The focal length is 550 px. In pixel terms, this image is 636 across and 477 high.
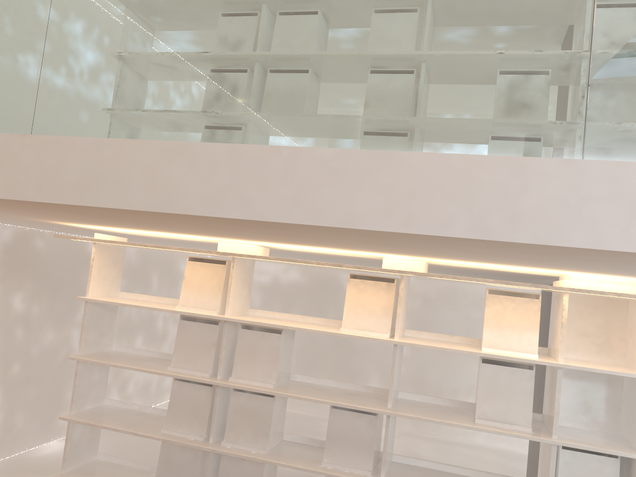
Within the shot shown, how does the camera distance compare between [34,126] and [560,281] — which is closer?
[34,126]

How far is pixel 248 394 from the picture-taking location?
2.89 meters

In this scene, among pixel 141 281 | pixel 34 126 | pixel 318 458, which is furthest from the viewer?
pixel 141 281

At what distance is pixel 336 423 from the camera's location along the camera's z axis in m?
2.75

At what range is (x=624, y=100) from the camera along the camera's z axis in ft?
4.81

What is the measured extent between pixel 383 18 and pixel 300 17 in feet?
0.87

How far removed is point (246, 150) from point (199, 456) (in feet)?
6.46

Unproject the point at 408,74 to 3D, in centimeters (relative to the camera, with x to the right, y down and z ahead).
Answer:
(27, -48, 163)

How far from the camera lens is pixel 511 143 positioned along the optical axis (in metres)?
1.53

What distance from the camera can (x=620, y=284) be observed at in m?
2.43

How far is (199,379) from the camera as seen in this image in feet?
9.26

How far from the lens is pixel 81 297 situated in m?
3.06

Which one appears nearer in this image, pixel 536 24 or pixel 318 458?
pixel 536 24

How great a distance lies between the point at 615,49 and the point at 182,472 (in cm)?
274

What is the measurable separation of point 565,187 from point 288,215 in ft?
2.40

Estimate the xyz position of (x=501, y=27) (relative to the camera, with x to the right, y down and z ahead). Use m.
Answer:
(0.52, -0.60, 1.57)

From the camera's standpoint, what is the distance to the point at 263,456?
2.74 metres

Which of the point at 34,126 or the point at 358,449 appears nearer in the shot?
the point at 34,126

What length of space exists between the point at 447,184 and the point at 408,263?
1274 mm

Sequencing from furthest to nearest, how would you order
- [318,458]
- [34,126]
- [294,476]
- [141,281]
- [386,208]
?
[141,281] → [294,476] → [318,458] → [34,126] → [386,208]

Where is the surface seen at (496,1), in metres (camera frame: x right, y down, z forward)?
(0.51, -0.68, 1.58)

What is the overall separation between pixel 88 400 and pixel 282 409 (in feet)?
3.85

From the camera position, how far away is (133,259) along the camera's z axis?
18.9 ft
